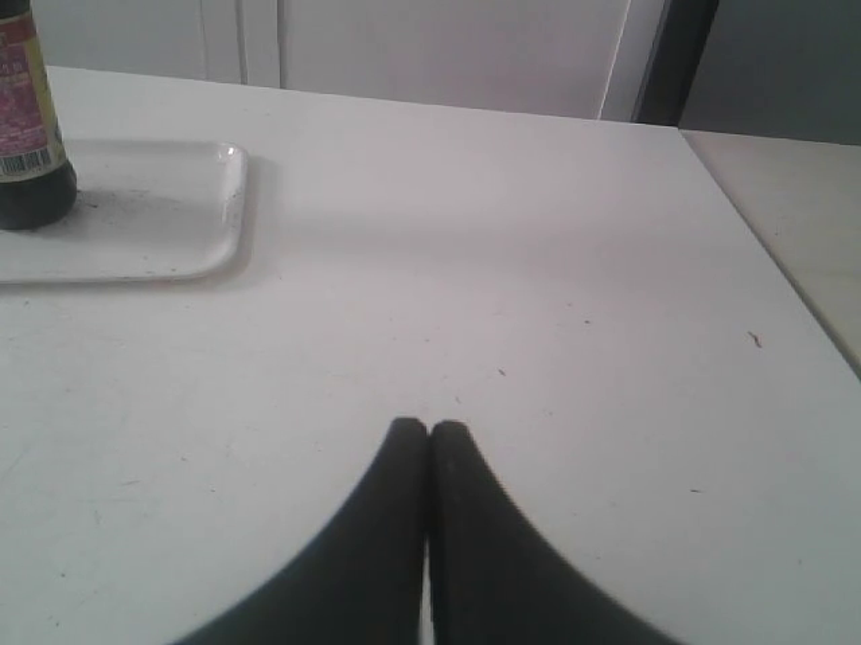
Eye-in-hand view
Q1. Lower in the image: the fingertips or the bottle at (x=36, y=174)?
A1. the fingertips

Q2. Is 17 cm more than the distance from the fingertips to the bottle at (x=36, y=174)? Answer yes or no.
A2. no

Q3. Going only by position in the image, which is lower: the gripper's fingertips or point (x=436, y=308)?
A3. the gripper's fingertips

